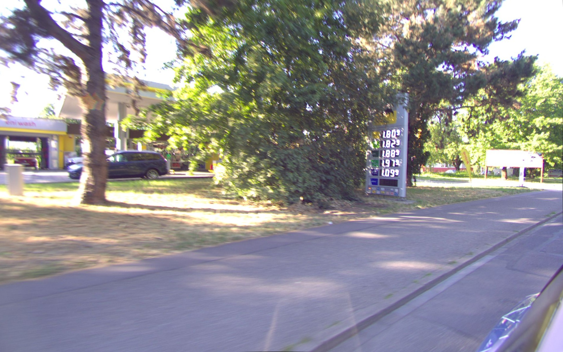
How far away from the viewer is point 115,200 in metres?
8.55

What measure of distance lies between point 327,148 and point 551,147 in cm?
2914

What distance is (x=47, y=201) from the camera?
25.5 feet

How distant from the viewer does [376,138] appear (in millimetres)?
12486

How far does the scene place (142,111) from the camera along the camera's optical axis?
30.7ft

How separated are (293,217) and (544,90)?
3363 cm

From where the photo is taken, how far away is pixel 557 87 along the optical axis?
91.2 ft

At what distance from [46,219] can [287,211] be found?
5.69 metres

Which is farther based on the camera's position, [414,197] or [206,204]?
[414,197]

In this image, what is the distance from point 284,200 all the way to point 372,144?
19.0 feet

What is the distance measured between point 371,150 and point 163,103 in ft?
28.0

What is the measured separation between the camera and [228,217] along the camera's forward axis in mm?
7393

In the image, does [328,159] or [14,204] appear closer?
[14,204]

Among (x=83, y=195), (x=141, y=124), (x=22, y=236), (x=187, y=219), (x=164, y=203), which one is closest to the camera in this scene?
(x=22, y=236)

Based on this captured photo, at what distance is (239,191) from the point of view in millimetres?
10804

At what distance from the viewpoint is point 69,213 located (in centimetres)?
680

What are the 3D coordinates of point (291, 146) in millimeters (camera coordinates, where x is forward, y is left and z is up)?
(9554, -442, 826)

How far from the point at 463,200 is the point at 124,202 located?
12526 millimetres

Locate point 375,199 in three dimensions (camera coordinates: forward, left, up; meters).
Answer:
(11.32, -3.80, -1.00)

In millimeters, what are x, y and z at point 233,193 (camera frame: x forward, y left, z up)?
(11175, 1690, -767)

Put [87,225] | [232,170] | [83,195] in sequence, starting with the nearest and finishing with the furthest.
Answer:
[87,225] < [83,195] < [232,170]

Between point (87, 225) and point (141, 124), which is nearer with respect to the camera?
point (87, 225)

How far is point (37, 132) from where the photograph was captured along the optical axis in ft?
78.9
